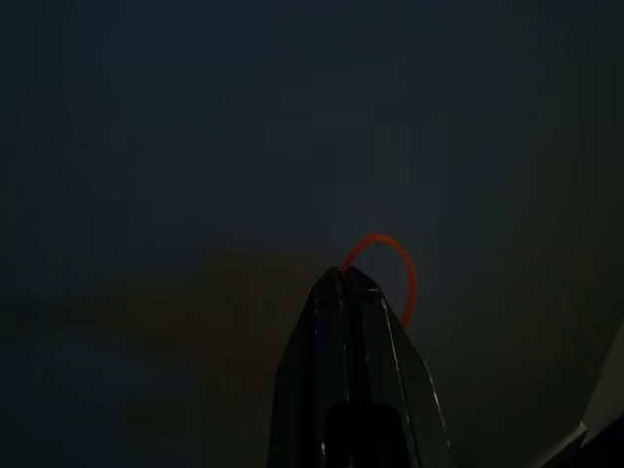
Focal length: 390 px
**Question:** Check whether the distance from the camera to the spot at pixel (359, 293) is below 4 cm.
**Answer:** No.

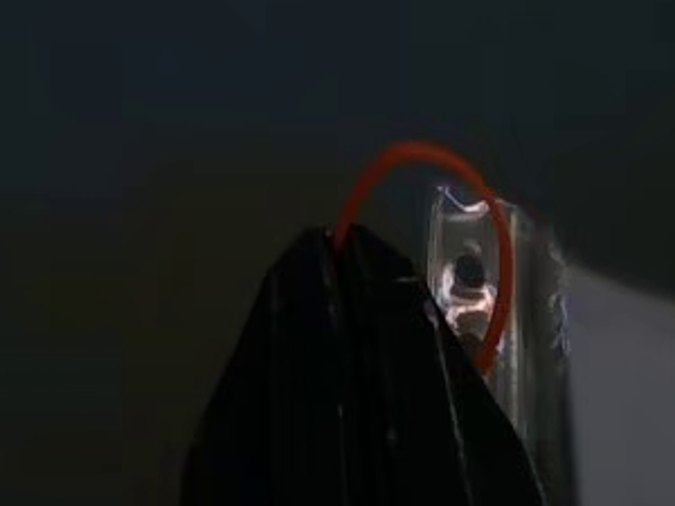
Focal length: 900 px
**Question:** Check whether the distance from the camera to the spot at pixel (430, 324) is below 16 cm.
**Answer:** Yes.

